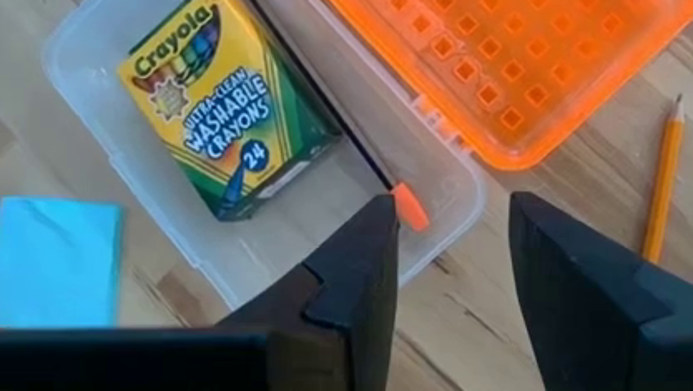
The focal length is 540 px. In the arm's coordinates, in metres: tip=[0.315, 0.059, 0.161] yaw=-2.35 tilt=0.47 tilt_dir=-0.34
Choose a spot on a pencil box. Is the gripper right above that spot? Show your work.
Pencil box: pixel (118, 40)
Where the gripper would land: (501, 183)
Offset right in the picture ≈ -0.203 m
Offset up in the picture ≈ 0.075 m
Picture right, in the arm's axes = (cos(yaw), sin(yaw)) = (cos(-2.35), sin(-2.35)) = (-0.703, -0.711)
Picture up, in the arm's axes = (-sin(yaw), cos(yaw)) = (0.711, -0.703)
Move = offset right × picture right + offset up × picture up = -0.203 × (-0.703, -0.711) + 0.075 × (0.711, -0.703) = (0.196, 0.092) m
Target = tip + move = (0.315, 0.059) + (0.196, 0.092) = (0.511, 0.151) m
Length of the move = √(0.196² + 0.092²) = 0.217 m
Lined up (within 0.02 m)? 0.217 ≥ 0.02, so no
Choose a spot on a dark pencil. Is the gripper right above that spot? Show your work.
Dark pencil: pixel (351, 137)
Where the gripper would land: (501, 183)
Offset right in the picture ≈ -0.075 m
Offset up in the picture ≈ 0.023 m
Picture right, in the arm's axes = (cos(yaw), sin(yaw)) = (cos(-2.35), sin(-2.35)) = (-0.703, -0.711)
Picture up, in the arm's axes = (-sin(yaw), cos(yaw)) = (0.711, -0.703)
Move = offset right × picture right + offset up × picture up = -0.075 × (-0.703, -0.711) + 0.023 × (0.711, -0.703) = (0.069, 0.037) m
Target = tip + move = (0.315, 0.059) + (0.069, 0.037) = (0.384, 0.096) m
Length of the move = √(0.069² + 0.037²) = 0.078 m
Lined up (within 0.02 m)? 0.078 ≥ 0.02, so no
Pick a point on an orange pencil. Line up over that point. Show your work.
Orange pencil: pixel (663, 178)
Where the gripper would land: (501, 183)
Offset right in the picture ≈ 0.077 m
Offset up in the picture ≈ 0.003 m
Picture right, in the arm's axes = (cos(yaw), sin(yaw)) = (cos(-2.35), sin(-2.35)) = (-0.703, -0.711)
Picture up, in the arm's axes = (-sin(yaw), cos(yaw)) = (0.711, -0.703)
Move = offset right × picture right + offset up × picture up = 0.077 × (-0.703, -0.711) + 0.003 × (0.711, -0.703) = (-0.052, -0.057) m
Target = tip + move = (0.315, 0.059) + (-0.052, -0.057) = (0.263, 0.002) m
Length of the move = √((-0.052)² + (-0.057)²) = 0.077 m
Lined up to begin with (within 0.02 m)? 0.077 ≥ 0.02, so no
